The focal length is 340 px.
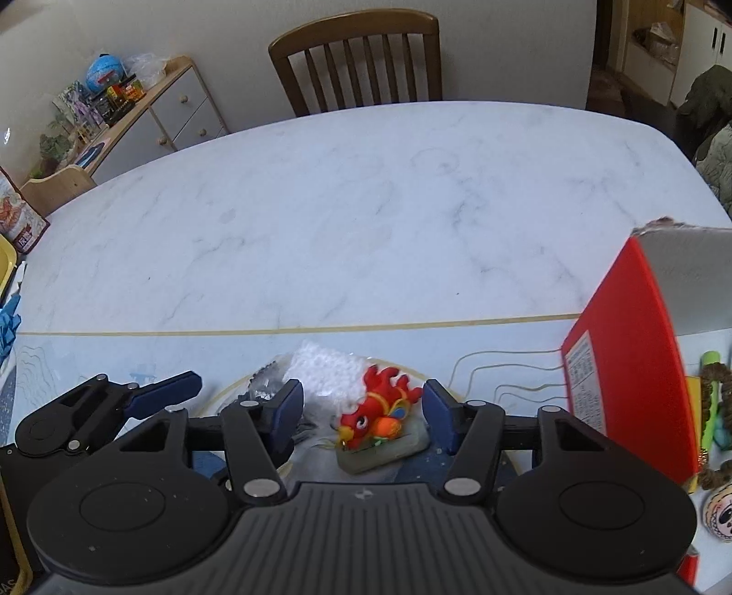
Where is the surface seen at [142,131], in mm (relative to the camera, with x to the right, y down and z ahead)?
(-543, -427, 631)

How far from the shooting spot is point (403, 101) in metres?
0.871

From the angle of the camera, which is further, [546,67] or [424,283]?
[546,67]

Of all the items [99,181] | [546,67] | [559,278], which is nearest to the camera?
[559,278]

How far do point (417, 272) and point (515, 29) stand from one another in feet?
3.267

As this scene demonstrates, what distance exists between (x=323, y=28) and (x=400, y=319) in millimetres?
856

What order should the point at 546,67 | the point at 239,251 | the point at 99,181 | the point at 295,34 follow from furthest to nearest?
the point at 546,67, the point at 295,34, the point at 99,181, the point at 239,251

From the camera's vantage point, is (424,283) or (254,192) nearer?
(424,283)

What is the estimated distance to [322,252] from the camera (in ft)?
0.878

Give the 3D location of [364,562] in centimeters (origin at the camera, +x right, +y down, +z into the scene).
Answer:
(0.0, 3.7, 3.9)

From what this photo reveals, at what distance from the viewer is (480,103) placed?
34.2 centimetres

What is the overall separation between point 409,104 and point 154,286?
0.351 m

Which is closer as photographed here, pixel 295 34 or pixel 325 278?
pixel 325 278

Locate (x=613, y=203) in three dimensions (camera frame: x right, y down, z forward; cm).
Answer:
(22.5, -9.2, 23.8)

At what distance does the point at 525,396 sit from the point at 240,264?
9.51 inches

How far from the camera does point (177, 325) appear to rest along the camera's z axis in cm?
26.2

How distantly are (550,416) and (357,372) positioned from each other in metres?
0.114

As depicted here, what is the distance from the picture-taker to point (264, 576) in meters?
0.035

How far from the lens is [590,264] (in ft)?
0.705

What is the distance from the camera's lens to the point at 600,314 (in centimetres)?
13.1

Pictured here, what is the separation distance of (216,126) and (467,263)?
1.088 metres

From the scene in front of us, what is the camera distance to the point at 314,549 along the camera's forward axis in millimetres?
42

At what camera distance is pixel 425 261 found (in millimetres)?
244
